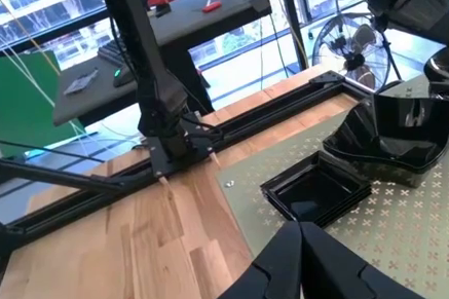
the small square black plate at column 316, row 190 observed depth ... 10.3 in
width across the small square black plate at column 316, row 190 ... 2.6 in
